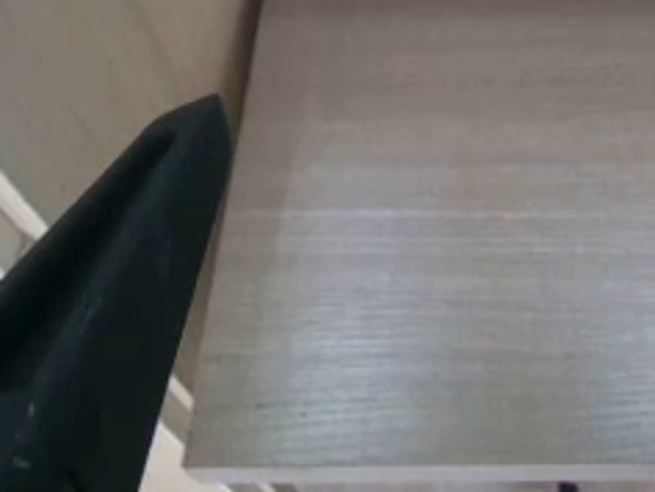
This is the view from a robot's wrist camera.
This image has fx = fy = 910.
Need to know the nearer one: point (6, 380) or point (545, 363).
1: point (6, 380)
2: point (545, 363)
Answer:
1
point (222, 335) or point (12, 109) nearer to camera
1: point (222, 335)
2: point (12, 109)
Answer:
2
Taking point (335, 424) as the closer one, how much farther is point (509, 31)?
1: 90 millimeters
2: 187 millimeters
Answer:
1
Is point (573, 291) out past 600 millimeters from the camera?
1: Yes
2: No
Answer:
2
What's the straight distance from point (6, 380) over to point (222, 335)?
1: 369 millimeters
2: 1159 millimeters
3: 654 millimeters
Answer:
1
